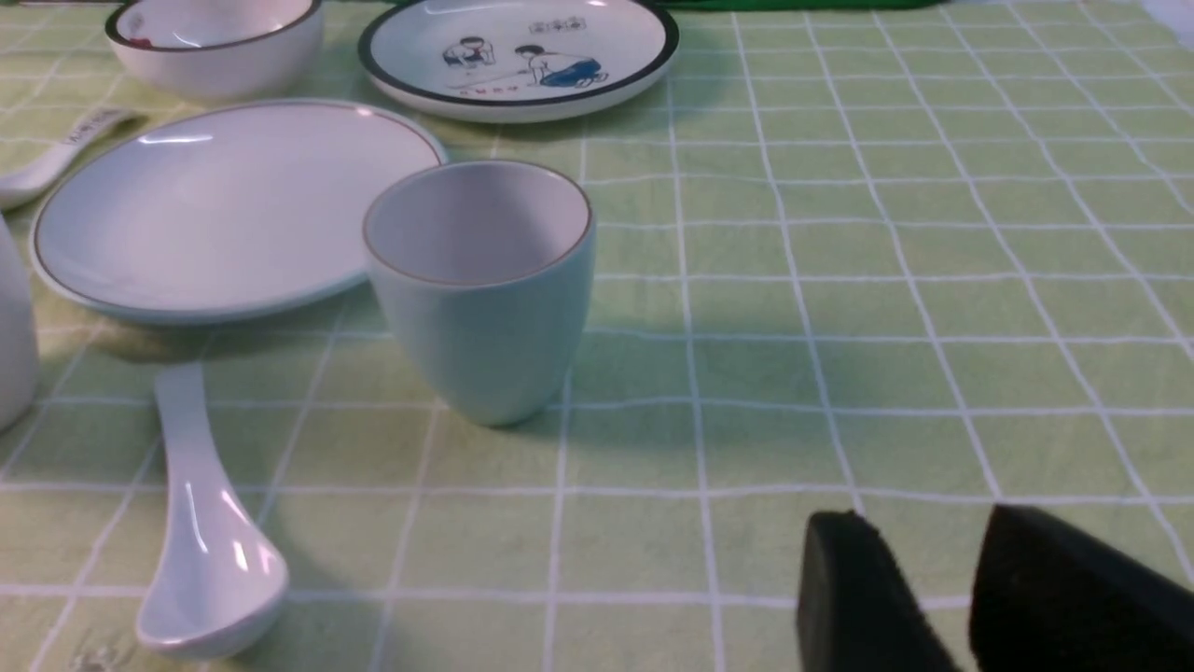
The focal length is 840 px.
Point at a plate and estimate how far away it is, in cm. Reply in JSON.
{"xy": [520, 62], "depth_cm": 52.5}
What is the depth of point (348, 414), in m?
0.312
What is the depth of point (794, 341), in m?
0.340
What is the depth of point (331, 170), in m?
0.431
